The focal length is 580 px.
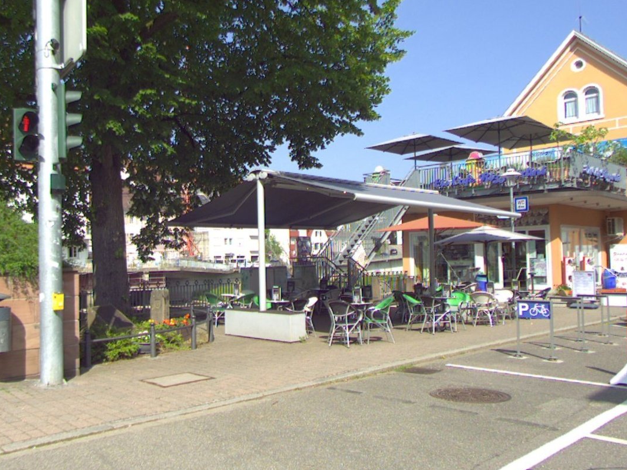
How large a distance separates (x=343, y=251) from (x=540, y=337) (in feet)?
34.0

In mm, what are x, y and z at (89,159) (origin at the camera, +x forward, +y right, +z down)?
(12423, -4963, -1621)

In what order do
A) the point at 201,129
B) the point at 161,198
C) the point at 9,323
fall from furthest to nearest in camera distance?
the point at 161,198 → the point at 201,129 → the point at 9,323

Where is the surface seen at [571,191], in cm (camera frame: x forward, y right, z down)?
(2044, 804, -134)

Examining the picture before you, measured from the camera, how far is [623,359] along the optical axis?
9.44 m

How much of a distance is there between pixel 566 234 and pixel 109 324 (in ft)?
57.6

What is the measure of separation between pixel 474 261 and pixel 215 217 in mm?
12645

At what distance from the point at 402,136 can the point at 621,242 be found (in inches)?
365

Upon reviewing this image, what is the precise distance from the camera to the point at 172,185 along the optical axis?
16975 mm

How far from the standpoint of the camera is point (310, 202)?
1533cm

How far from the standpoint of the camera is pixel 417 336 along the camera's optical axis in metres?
12.3

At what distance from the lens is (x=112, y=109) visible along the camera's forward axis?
10.6 m

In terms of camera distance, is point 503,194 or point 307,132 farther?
point 503,194

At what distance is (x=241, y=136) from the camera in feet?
49.1

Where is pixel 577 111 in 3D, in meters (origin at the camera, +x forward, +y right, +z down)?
(32.44, 13.01, -5.97)

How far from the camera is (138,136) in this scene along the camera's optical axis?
37.2 feet

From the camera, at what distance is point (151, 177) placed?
13.8 m

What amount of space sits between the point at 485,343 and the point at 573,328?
13.6 ft

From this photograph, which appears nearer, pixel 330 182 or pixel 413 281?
pixel 330 182

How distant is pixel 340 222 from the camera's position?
18.6m

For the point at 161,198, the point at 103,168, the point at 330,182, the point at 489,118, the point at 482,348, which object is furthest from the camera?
the point at 489,118

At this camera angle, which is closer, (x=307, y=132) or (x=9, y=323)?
(x=9, y=323)

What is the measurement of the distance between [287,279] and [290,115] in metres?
6.55
